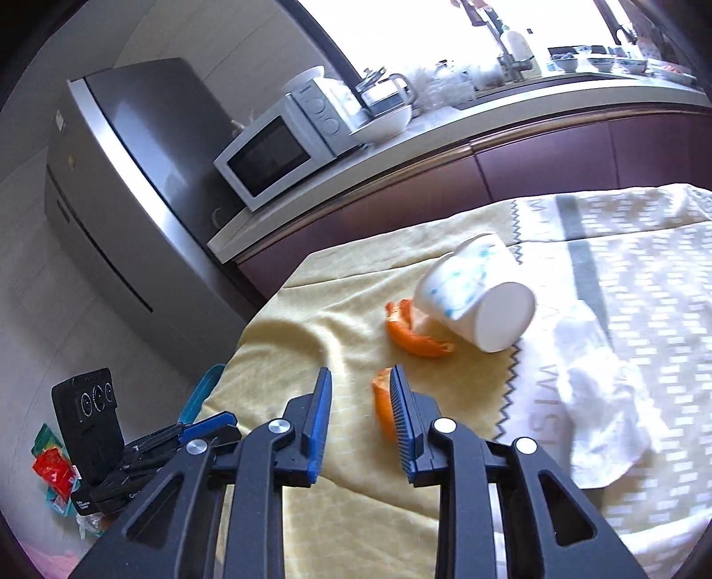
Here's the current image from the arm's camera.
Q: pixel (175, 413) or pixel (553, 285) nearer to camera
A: pixel (553, 285)
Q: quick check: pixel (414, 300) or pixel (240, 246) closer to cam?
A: pixel (414, 300)
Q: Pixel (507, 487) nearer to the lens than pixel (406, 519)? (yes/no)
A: Yes
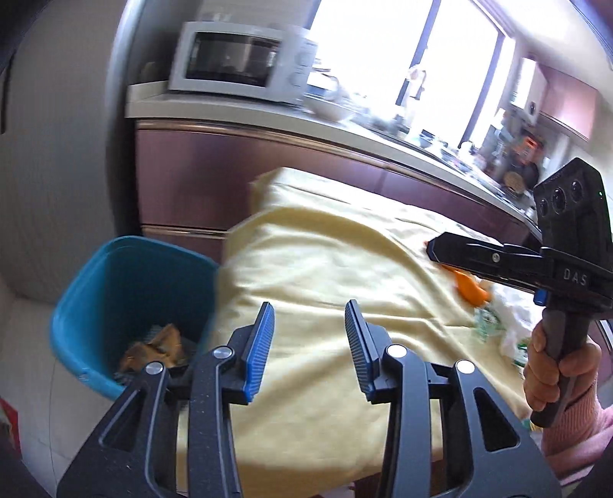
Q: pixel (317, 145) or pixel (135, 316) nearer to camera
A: pixel (135, 316)
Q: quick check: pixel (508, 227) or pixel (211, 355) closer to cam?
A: pixel (211, 355)
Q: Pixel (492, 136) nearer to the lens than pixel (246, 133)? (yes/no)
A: No
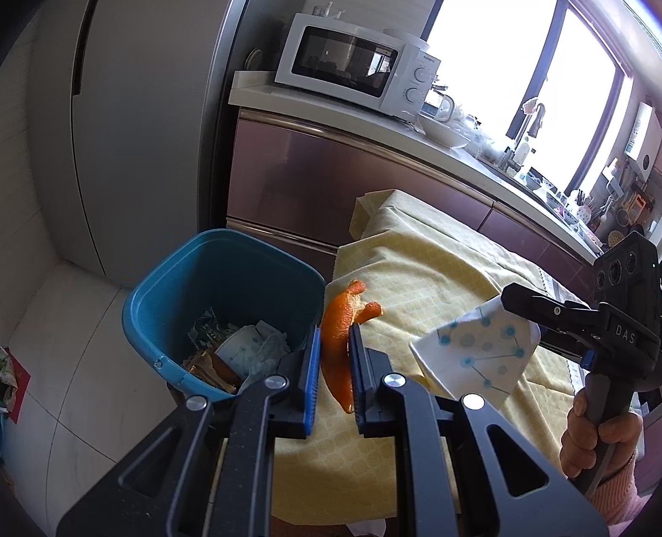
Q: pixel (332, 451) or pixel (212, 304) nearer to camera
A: pixel (332, 451)
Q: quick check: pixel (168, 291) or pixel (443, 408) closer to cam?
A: pixel (443, 408)
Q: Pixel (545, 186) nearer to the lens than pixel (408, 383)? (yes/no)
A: No
